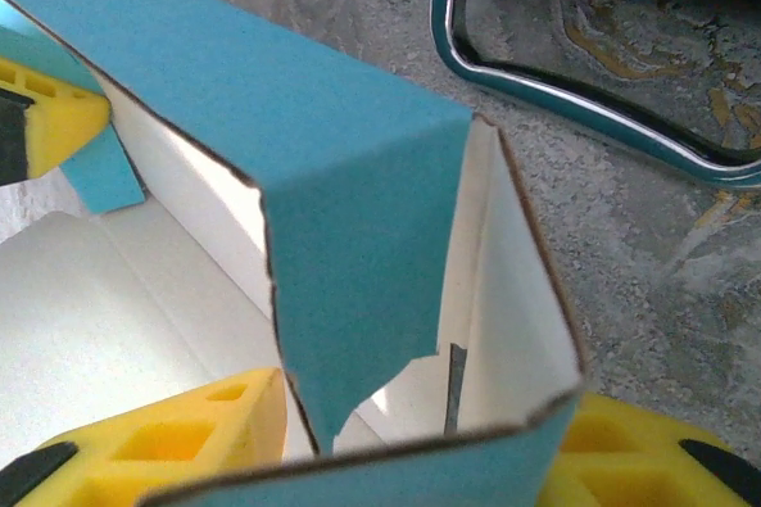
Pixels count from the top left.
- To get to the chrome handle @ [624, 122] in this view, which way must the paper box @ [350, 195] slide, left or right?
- right
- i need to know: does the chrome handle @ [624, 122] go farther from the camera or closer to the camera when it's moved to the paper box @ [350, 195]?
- closer
